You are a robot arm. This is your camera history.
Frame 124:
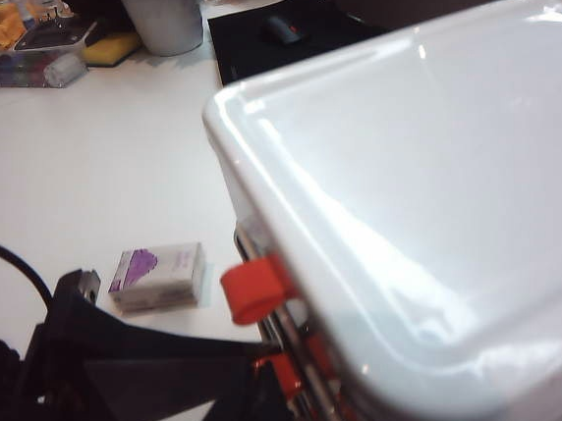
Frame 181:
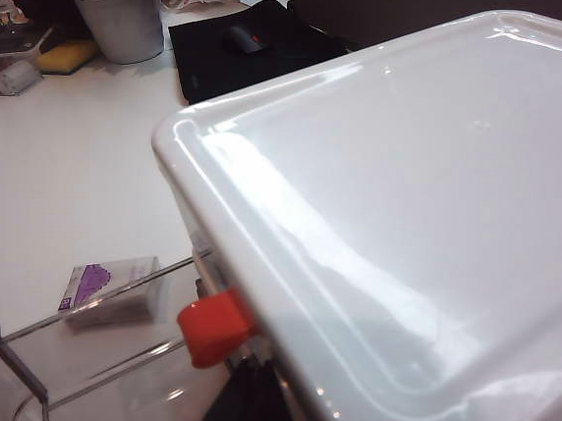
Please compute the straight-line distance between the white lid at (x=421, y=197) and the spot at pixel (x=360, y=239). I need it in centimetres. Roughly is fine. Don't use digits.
three centimetres
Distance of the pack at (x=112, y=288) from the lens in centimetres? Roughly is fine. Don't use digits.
thirty-nine centimetres
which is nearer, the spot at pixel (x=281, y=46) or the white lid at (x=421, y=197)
the white lid at (x=421, y=197)
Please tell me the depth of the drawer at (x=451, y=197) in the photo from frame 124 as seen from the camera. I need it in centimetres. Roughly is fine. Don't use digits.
eleven centimetres
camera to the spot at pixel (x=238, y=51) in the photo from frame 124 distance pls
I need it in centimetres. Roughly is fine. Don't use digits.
eighty-two centimetres
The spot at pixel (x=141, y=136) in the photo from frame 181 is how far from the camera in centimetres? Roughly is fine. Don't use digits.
sixty-six centimetres
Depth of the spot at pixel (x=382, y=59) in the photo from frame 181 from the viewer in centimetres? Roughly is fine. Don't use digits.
seventeen centimetres
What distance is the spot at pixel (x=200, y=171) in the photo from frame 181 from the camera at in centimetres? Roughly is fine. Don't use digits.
twelve centimetres
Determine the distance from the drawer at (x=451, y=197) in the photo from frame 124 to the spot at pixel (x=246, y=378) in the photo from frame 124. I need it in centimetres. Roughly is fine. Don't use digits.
six centimetres
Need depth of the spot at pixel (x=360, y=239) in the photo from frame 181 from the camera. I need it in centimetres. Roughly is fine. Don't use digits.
eleven centimetres
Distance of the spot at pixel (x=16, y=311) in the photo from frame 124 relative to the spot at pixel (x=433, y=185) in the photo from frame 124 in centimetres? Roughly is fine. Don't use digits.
forty-five centimetres
